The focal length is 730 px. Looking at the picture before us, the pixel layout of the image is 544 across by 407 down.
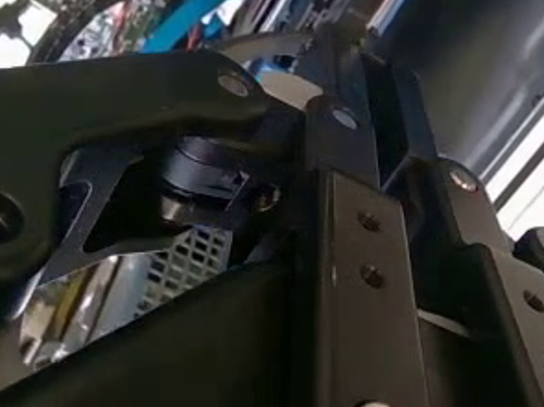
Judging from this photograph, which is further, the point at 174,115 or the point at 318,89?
the point at 318,89

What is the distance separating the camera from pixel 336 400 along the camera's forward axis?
2.73 inches

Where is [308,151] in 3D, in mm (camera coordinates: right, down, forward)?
(5, -8, 107)

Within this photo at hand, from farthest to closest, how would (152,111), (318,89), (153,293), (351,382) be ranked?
(153,293) > (318,89) > (152,111) > (351,382)

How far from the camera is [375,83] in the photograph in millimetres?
147

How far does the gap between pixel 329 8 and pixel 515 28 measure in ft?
0.227

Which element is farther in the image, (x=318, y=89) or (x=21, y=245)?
(x=318, y=89)

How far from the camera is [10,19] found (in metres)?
0.321

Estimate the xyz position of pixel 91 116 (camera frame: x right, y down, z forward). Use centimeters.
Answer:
(-2.2, -1.1, 9.1)

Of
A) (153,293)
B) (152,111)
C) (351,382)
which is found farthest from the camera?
(153,293)

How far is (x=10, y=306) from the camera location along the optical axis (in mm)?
73

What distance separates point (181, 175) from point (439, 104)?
5.90 inches

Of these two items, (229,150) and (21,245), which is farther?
(229,150)

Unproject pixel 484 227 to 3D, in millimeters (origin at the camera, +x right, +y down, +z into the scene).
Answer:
(33, 4, 113)

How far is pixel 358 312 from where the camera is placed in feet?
0.262

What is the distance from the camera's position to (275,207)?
0.111m

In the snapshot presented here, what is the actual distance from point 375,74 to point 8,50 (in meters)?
0.233

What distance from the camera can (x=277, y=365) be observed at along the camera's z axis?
8.0 centimetres

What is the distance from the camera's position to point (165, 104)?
0.325 feet

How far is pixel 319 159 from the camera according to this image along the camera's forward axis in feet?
0.348

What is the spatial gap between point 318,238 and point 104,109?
31 mm

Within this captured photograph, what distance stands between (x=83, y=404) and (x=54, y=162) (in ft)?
0.091
